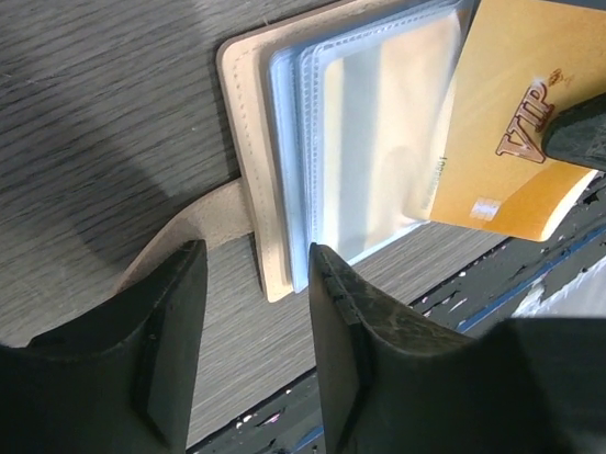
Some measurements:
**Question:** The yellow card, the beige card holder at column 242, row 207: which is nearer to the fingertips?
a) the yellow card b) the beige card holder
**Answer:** b)

